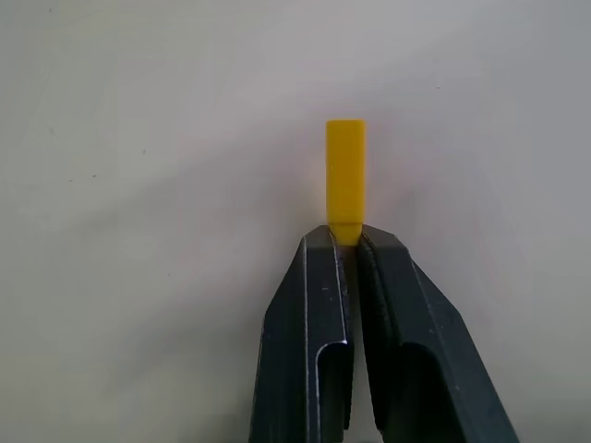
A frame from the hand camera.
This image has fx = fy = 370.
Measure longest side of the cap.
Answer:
approximately 1.2 inches
